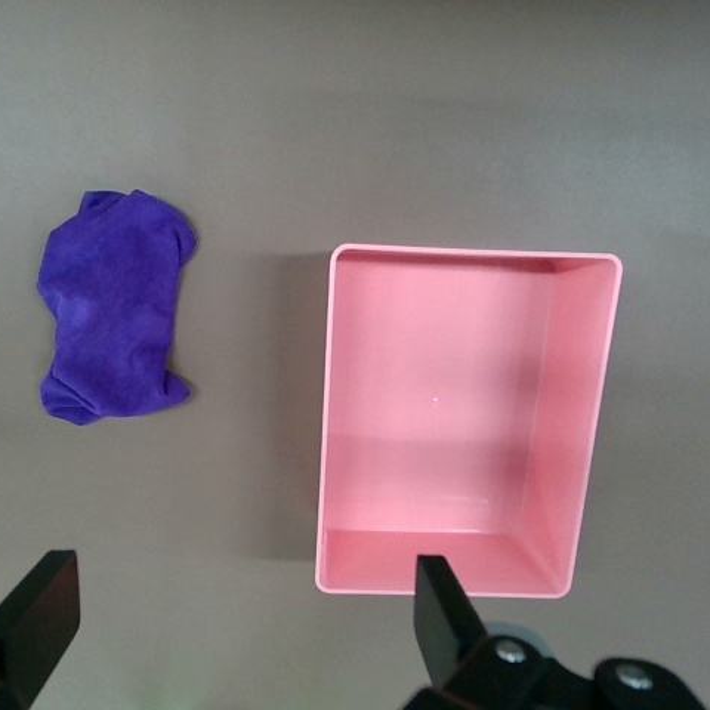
Compute the up-down displacement of the cloth near x=113, y=327 from the gripper's pointing axis in the gripper's own frame. Tell me briefly. -> A correction of 4.3 centimetres up.
What side-to-side motion aligns the claw with the cloth near x=113, y=327? Tell me briefly. -> Best guess: 15.8 centimetres to the left.
What forward distance along the gripper's pointing direction separates the fingertips from the cloth near x=113, y=327? Tell me briefly. -> Looks like 40.1 centimetres.
